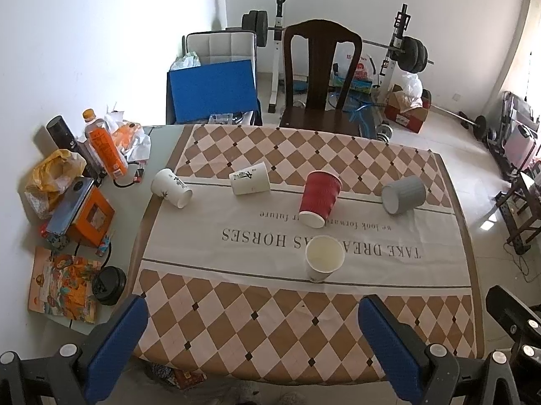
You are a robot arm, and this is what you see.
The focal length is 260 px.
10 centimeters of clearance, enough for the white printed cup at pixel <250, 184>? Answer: Yes
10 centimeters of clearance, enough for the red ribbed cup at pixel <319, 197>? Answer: Yes
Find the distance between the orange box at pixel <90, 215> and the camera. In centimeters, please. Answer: 51.9 centimeters.
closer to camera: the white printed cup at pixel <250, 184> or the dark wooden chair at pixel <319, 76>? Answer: The white printed cup is closest.
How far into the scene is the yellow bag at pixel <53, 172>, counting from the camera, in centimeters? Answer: 48.9 centimeters from the camera.
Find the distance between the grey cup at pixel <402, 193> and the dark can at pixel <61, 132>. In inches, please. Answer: 33.8 inches or so.
